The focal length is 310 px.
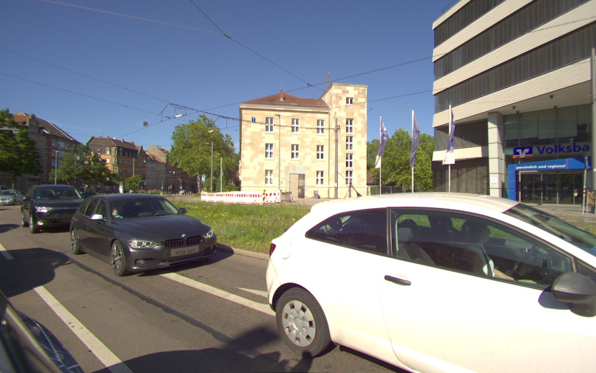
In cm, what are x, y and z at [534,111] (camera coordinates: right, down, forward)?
(2192, -651, 2815)

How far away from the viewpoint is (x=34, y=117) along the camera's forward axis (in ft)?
259

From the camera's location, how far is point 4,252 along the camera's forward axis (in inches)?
300

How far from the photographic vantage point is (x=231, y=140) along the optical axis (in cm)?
6991

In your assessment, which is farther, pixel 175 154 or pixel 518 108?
pixel 175 154

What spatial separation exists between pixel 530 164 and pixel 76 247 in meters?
31.5

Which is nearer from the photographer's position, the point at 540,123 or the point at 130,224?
the point at 130,224

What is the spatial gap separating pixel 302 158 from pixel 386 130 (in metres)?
19.5

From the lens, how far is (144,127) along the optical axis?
2095cm

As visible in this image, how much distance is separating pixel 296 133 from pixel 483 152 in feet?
73.9

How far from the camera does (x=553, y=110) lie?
88.6ft

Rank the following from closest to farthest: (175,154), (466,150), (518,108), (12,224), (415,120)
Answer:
1. (12,224)
2. (415,120)
3. (518,108)
4. (466,150)
5. (175,154)

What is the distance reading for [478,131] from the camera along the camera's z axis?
3128 cm

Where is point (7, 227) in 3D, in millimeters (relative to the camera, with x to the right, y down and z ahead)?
(-11730, 1693, 12724)

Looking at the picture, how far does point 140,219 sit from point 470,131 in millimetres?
34043

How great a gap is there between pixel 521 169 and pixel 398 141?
136 ft

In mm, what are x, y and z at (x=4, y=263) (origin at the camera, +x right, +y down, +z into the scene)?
(-6075, 1587, 6504)

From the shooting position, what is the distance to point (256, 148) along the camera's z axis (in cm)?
4188

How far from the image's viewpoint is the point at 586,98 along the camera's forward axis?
24.1 m

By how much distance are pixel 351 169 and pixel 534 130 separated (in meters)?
20.2

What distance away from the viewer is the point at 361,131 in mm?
42935

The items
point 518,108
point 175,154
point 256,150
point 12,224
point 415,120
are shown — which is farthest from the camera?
point 175,154

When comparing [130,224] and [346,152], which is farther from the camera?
[346,152]
